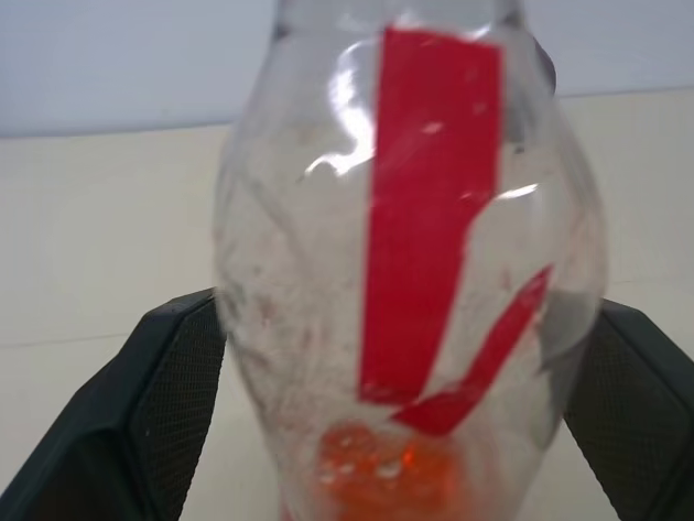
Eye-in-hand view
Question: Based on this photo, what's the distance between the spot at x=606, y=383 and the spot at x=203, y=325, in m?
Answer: 0.072m.

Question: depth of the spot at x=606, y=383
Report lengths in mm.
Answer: 73mm.

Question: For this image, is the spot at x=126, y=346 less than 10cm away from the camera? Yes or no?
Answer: Yes.

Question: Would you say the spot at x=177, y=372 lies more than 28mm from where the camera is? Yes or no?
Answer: Yes.

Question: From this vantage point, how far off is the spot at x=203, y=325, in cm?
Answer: 8.0cm.

